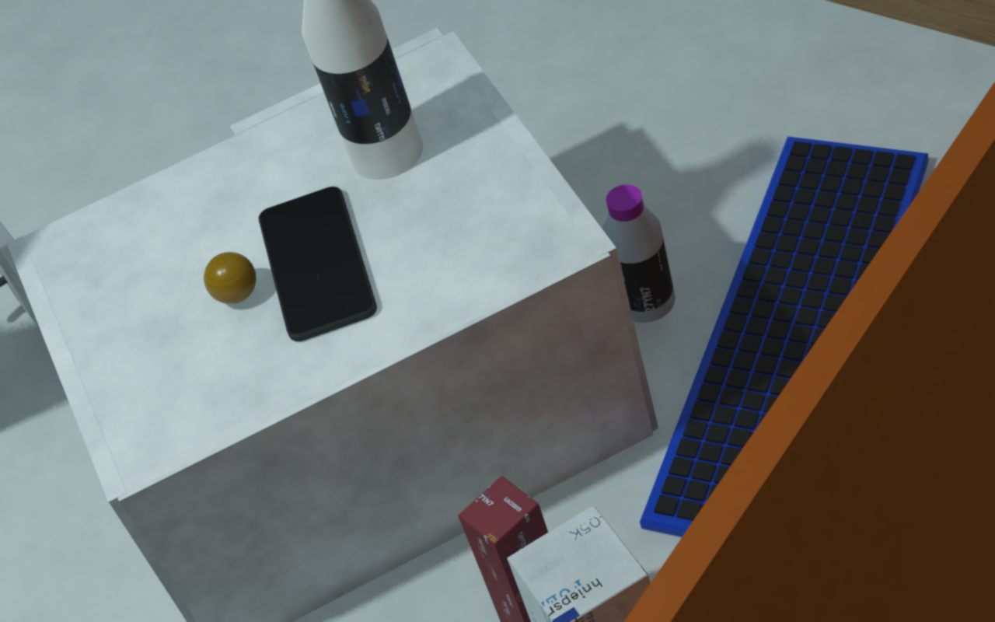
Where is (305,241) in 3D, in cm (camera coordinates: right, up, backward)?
(-14.8, 5.4, -140.2)

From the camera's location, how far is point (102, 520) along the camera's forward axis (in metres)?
1.57

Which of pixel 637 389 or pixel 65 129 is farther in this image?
pixel 65 129

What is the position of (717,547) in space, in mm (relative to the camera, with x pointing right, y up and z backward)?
(109, -117, -898)

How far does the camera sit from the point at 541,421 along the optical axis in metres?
1.43

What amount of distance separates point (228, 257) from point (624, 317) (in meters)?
0.30

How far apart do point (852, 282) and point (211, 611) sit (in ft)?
1.97

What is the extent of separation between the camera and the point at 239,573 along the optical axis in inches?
54.91

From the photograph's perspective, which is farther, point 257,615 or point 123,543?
point 123,543

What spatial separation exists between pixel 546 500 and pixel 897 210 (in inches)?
15.97

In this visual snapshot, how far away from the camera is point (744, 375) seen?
4.941 ft

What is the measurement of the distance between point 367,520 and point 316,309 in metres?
0.18

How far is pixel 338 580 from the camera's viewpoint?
145.3cm

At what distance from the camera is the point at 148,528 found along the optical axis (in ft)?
4.32

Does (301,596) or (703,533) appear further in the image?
(301,596)

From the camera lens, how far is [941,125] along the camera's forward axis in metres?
1.66

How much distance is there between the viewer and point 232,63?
1.93 meters
